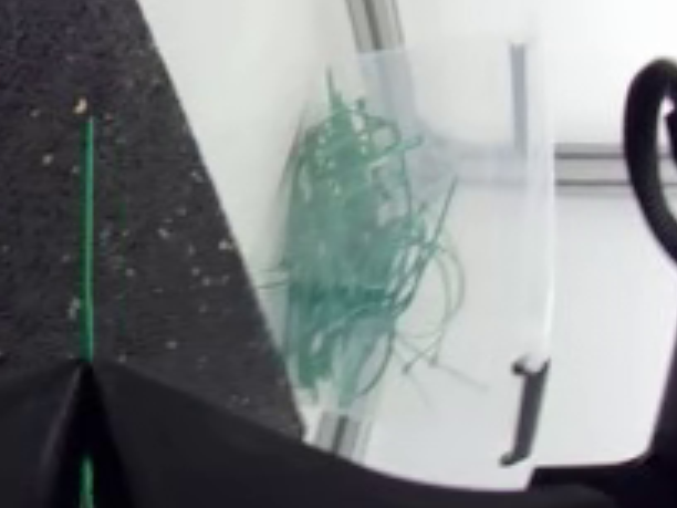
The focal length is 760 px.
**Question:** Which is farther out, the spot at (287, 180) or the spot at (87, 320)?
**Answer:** The spot at (287, 180)

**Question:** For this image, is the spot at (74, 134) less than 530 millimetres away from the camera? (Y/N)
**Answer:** Y

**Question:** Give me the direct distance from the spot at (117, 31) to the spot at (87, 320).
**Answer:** ~110 millimetres

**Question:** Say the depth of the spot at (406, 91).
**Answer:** ~524 millimetres

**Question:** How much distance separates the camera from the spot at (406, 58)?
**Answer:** ~553 millimetres

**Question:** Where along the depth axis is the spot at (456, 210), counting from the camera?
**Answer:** ~434 millimetres

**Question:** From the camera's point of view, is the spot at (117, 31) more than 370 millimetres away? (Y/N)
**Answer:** N

